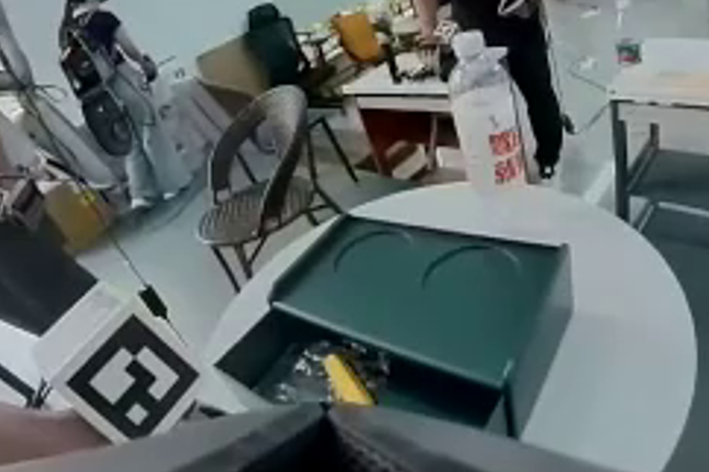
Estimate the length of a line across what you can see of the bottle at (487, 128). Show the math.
Actual size: about 16.3 cm
Opposite edges: (469, 30), (499, 186)
Apparent size = sqrt((499 - 469)^2 + (186 - 30)^2) = 159 px
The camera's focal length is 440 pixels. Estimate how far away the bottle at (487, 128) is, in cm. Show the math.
Depth = focal length * actual size / apparent size = 440 * 16.3 / 159 = 45.1 cm
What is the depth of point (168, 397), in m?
0.220
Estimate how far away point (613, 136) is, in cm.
112.3
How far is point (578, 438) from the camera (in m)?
0.270
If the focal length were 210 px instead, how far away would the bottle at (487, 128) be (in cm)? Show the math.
Depth = focal length * actual size / apparent size = 210 * 16.3 / 159 = 21.5 cm
